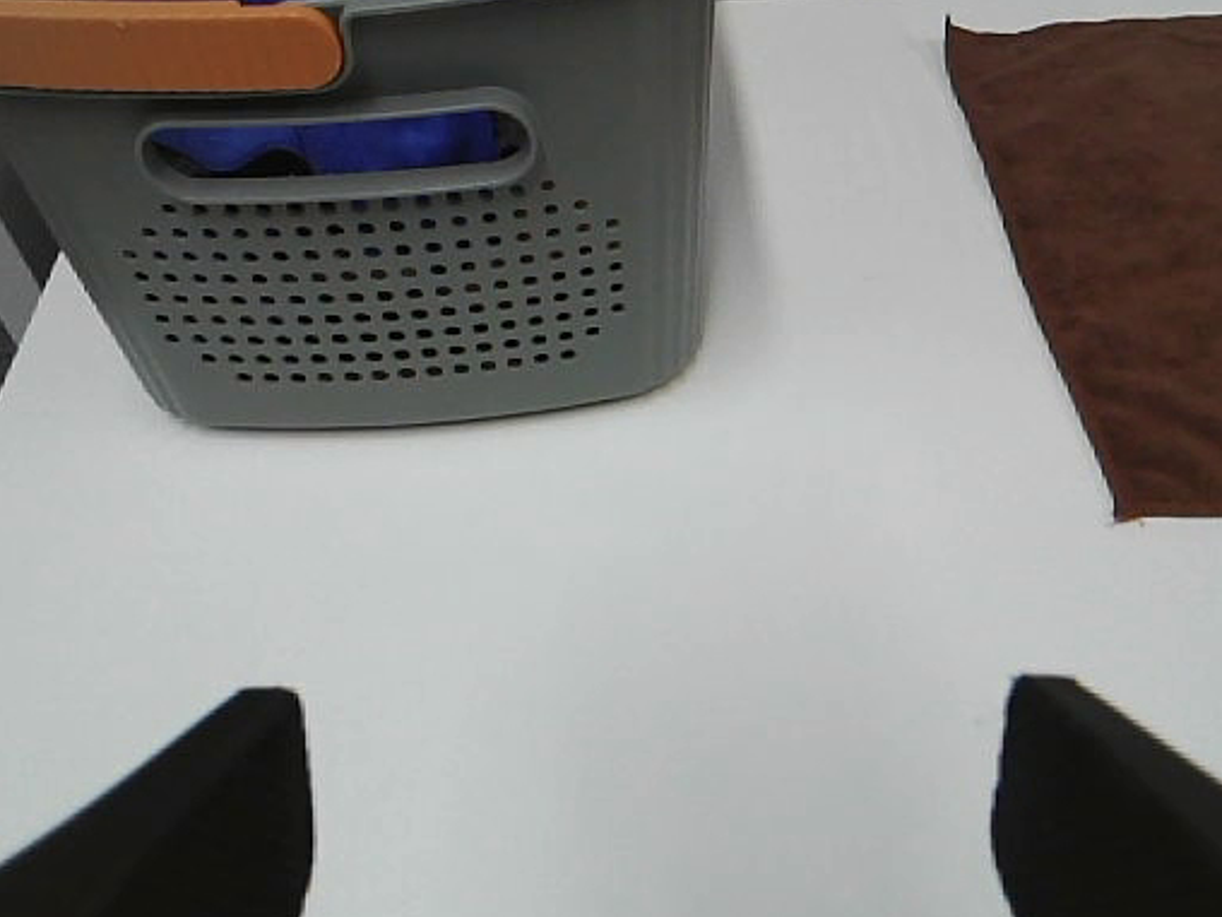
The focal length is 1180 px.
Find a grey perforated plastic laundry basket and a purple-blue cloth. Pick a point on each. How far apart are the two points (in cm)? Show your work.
Grey perforated plastic laundry basket: at (525, 280), depth ~ 41.8 cm
Purple-blue cloth: at (429, 140), depth ~ 38.0 cm
Offset across the image ~ 4.7 cm
Depth offset = 41.8 - 38.0 = 3.8 cm
Distance = sqrt(offset across the image**2 + depth offset**2) = sqrt(4.7**2 + 3.8**2) = 6.0 cm
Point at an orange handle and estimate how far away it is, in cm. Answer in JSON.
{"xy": [61, 44], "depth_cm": 32.9}
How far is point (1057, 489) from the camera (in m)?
0.452
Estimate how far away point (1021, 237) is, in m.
0.545
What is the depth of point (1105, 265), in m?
0.530
